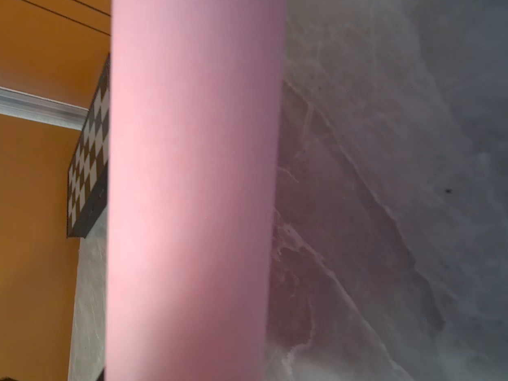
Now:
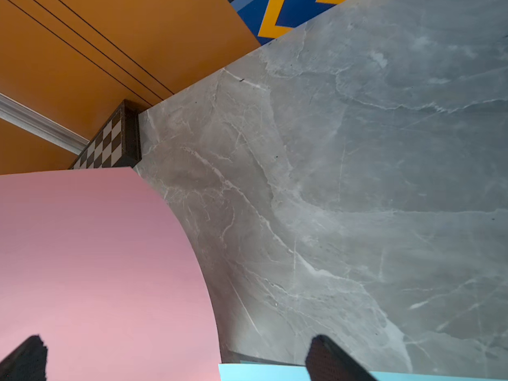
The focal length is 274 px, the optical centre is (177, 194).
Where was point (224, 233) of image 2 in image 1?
[293, 356]
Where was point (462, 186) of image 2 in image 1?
out of view
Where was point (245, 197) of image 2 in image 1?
[341, 288]
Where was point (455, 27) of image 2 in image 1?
out of view
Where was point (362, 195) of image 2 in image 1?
out of view
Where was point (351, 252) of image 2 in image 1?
out of view
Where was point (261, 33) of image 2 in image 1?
out of view
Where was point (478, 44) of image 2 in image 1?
out of view
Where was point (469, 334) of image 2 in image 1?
out of view
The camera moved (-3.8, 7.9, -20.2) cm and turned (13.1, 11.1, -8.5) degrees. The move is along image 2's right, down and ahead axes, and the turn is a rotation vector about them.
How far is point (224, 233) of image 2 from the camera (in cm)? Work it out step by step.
In image 1: (293, 356)
Lens distortion: small, but non-square pixels can throw off triangulation
Depth by eye ≈ 33.8 cm
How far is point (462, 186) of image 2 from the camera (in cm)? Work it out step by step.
In image 1: out of view, so can't triangulate
Depth by eye ≈ 19.6 cm
